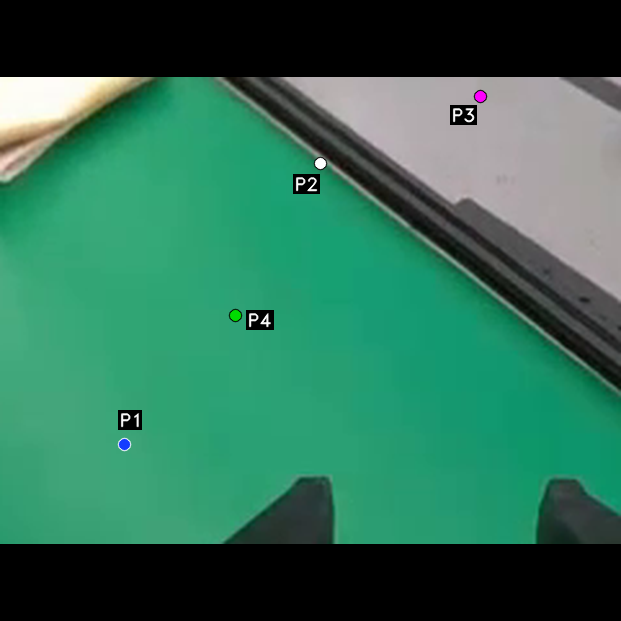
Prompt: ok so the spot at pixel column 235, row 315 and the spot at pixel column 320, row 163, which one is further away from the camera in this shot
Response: the spot at pixel column 320, row 163

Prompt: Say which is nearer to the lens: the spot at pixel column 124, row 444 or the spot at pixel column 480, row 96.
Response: the spot at pixel column 124, row 444

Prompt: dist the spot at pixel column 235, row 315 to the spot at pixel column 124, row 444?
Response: 103 millimetres

